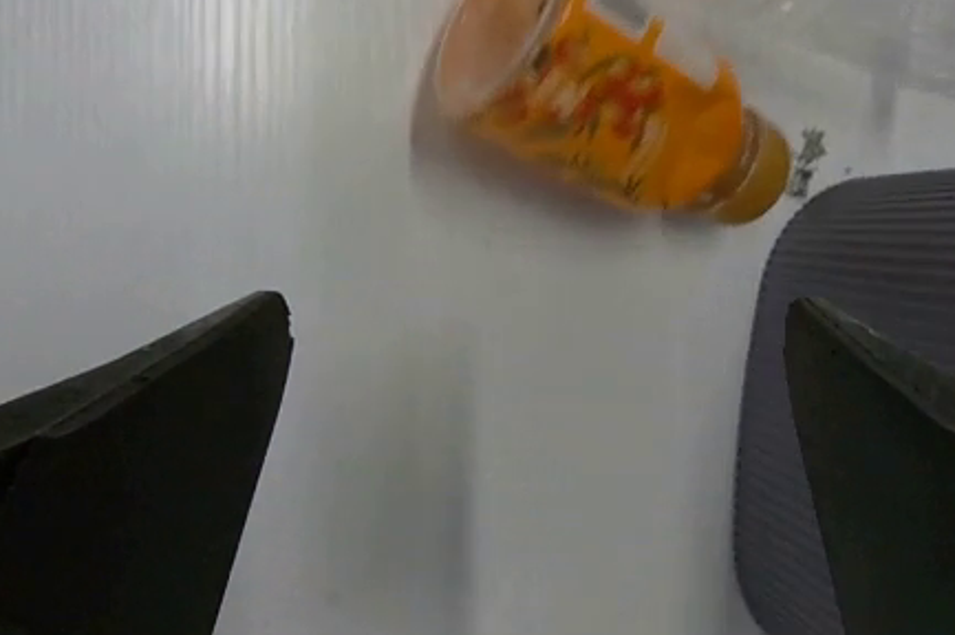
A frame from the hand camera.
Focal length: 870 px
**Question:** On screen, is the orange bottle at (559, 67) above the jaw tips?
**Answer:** Yes.

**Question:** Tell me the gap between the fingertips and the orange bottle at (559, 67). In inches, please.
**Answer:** Distance is 3.8 in.

